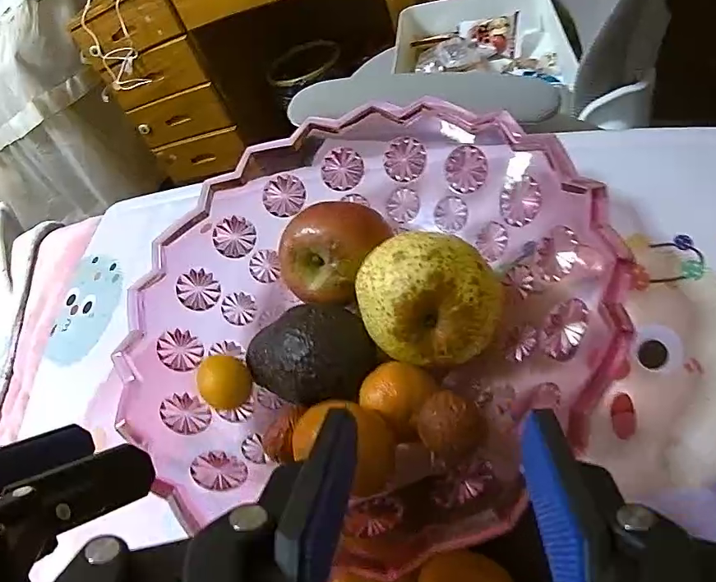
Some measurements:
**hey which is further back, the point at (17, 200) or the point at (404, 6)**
the point at (17, 200)

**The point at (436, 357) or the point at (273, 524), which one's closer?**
the point at (273, 524)

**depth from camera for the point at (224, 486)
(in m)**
0.229 meters

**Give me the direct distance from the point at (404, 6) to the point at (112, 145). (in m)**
0.979 meters

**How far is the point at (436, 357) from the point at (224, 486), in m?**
0.122 meters

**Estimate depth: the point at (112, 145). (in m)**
1.392 meters

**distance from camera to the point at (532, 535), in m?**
0.189 meters

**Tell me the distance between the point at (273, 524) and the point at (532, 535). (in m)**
0.153 meters

